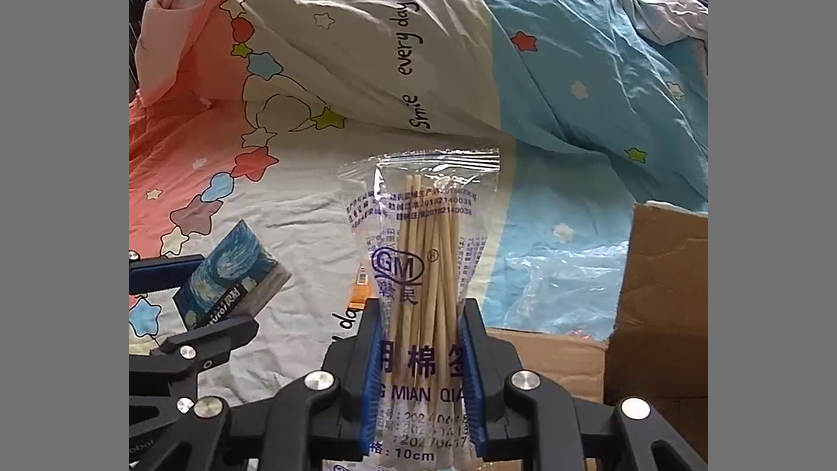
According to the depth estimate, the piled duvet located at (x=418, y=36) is 17.8 in from the camera.
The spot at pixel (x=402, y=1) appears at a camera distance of 17.4 in.
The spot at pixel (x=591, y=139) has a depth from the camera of 18.3 in.
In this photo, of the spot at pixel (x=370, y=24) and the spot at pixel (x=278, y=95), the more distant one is the spot at pixel (x=278, y=95).
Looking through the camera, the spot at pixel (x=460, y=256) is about 4.6 in away.
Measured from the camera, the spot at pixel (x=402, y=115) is 20.7 in away.
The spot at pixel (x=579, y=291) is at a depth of 14.3 in.
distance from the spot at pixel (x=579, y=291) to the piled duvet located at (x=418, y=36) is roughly 15.2 in
